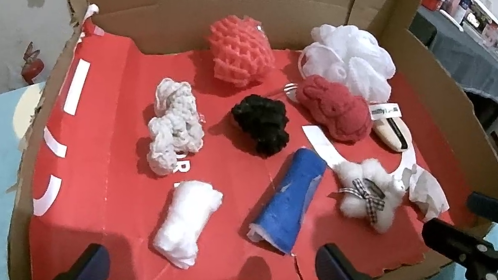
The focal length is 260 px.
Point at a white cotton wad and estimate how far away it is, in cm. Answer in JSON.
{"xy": [195, 201], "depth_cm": 14.5}
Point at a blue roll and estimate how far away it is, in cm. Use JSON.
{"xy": [277, 225], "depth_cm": 14.2}
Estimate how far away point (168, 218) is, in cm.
14.1
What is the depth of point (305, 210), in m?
0.158
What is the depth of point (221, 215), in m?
0.163
